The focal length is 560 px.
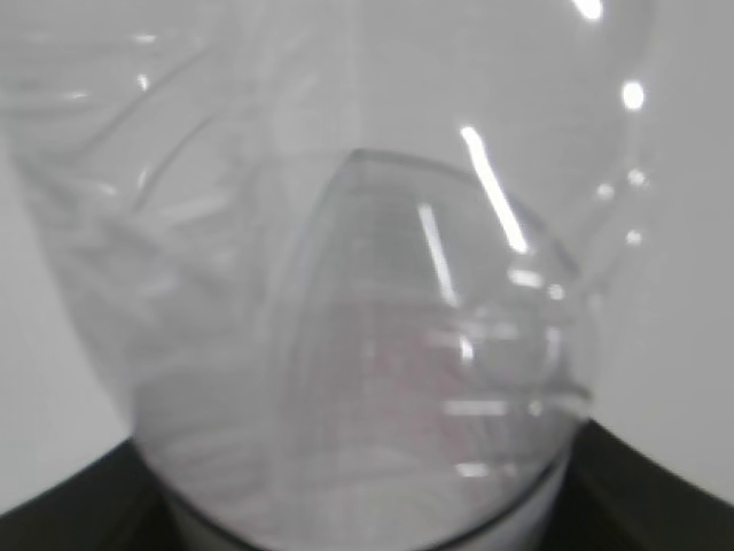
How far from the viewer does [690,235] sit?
1.019 ft

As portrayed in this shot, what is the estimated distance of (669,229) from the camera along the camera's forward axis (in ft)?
1.034

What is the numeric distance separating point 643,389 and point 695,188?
11.8 centimetres

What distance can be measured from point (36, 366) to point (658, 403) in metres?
0.334

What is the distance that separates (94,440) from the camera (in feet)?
1.171

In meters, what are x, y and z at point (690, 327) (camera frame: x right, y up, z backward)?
(0.167, -0.038, -0.295)

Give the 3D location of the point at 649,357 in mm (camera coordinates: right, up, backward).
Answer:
(144, -53, -291)

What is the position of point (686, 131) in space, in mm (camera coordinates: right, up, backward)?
(184, 72, -330)

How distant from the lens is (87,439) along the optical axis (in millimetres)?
356

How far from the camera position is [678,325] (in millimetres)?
295

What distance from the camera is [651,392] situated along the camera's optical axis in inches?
11.22

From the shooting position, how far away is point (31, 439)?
31.4cm

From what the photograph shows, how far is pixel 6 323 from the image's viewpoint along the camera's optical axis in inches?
11.50

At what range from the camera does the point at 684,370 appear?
28.9 centimetres
